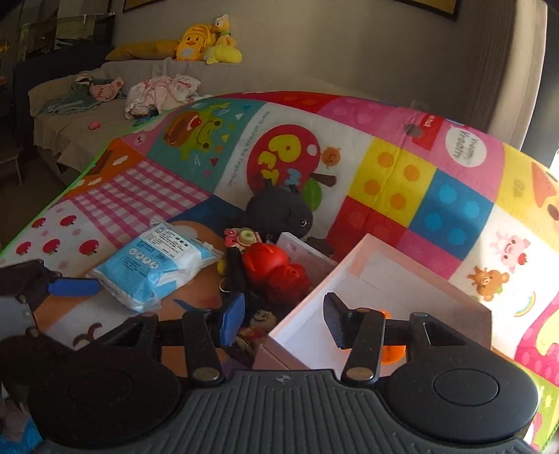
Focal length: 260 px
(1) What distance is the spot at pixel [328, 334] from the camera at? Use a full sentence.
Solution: The camera sees the spot at pixel [328, 334] at a depth of 25.8 centimetres.
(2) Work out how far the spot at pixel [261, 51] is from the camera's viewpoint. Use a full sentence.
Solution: The depth of the spot at pixel [261, 51] is 109.4 centimetres.
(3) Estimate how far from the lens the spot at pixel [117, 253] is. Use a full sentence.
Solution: The range from the camera to the spot at pixel [117, 253] is 23.1 centimetres.
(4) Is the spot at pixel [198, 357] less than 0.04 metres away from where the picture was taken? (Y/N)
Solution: N.
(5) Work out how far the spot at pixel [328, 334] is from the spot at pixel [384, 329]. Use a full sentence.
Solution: From the spot at pixel [328, 334] to the spot at pixel [384, 329] it is 19.3 centimetres.
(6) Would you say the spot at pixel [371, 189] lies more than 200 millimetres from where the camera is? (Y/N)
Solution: Y.
